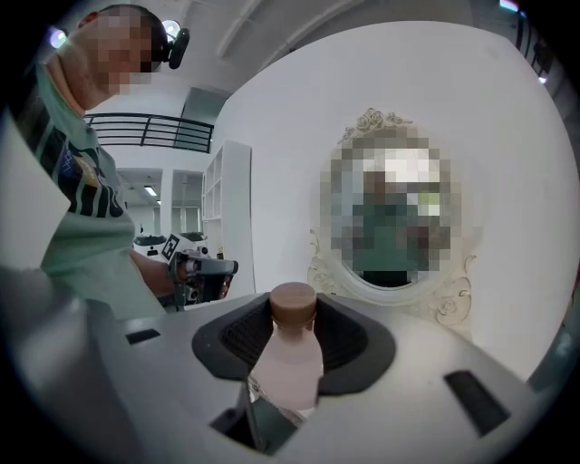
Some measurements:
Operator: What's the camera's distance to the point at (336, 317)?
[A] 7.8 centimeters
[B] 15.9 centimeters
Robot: A
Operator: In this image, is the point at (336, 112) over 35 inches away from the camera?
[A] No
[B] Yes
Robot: A
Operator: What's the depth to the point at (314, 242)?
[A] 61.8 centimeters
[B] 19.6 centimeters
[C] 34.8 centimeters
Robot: A
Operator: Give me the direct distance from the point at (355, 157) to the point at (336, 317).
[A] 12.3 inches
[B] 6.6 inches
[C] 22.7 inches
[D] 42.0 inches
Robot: C
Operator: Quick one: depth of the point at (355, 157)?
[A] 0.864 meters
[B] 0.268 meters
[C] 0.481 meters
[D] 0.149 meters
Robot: C
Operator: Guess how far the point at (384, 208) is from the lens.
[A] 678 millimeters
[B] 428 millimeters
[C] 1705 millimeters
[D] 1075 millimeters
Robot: B
